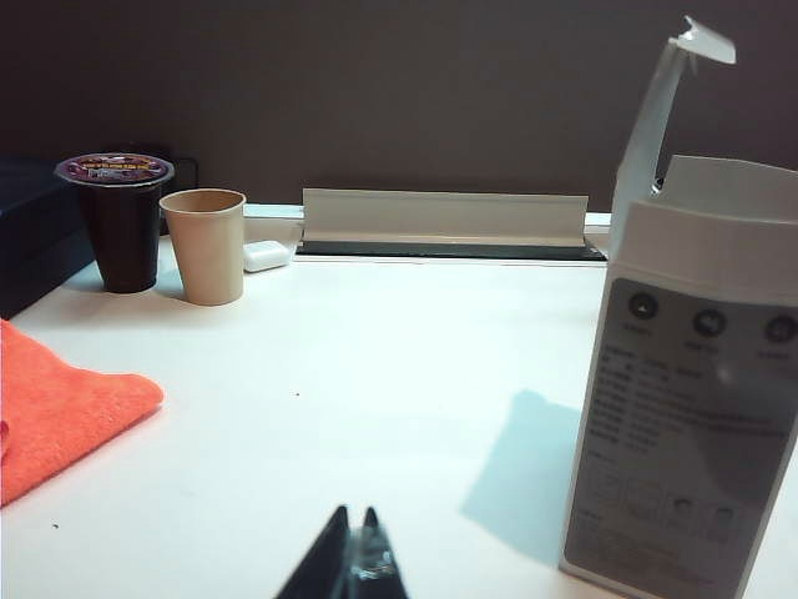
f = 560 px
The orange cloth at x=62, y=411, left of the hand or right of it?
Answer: left
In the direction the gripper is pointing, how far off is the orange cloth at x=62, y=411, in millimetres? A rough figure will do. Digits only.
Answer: 214
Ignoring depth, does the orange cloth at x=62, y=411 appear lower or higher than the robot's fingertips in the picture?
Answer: higher
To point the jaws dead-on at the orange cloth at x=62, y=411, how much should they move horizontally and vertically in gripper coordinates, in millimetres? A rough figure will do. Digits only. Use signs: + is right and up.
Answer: (-212, -156)
